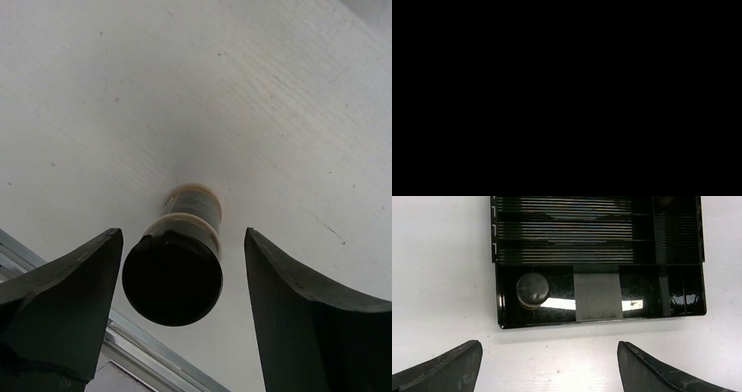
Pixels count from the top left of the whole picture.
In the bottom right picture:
### Is the tray at (569,226) left or right of the robot hand?
a: left
b: right
b

